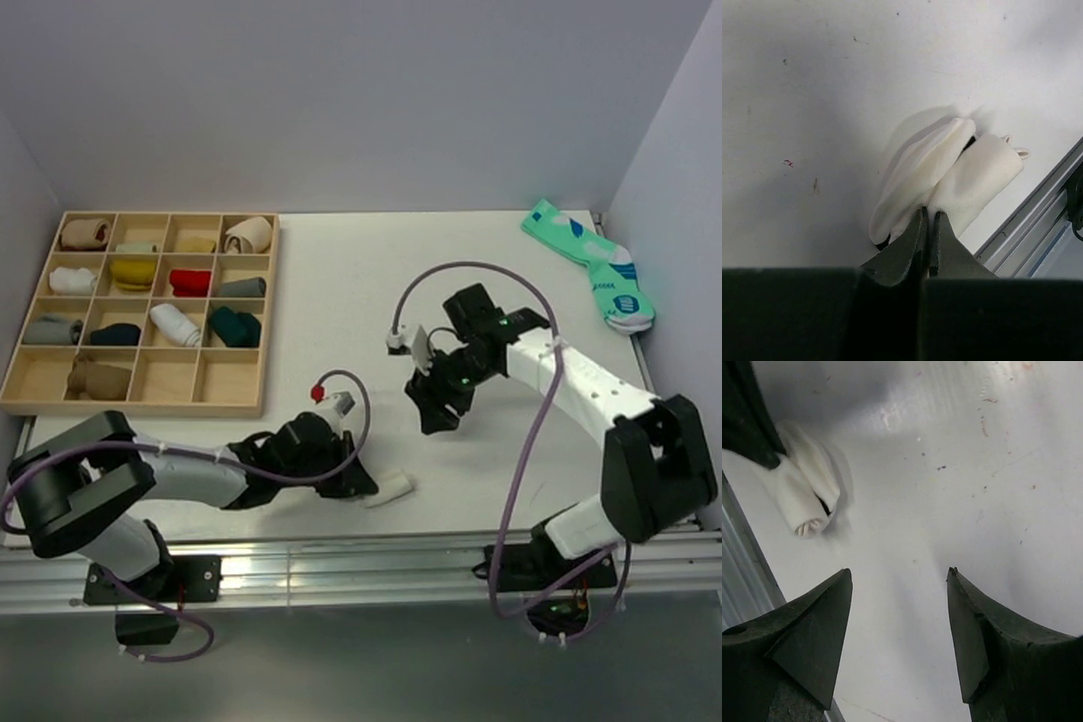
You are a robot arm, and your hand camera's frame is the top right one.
how much left or right till im lined up with the white sock at column 954, row 176
Reply in plain English.
=> Should be 0.01 meters right.
